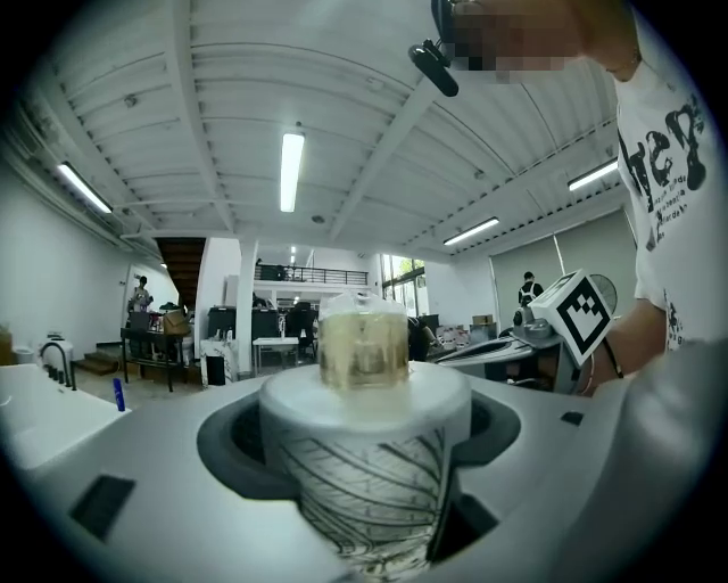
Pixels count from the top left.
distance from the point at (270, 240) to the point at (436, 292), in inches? roughly 217.2 in
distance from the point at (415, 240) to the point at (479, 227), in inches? roughly 65.5 in
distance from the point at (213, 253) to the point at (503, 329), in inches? roughly 296.7 in
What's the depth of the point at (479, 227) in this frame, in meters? roughly 2.827 m
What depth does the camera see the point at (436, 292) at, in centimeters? roughly 606.9 cm
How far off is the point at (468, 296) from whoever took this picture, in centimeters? roughly 504.2 cm
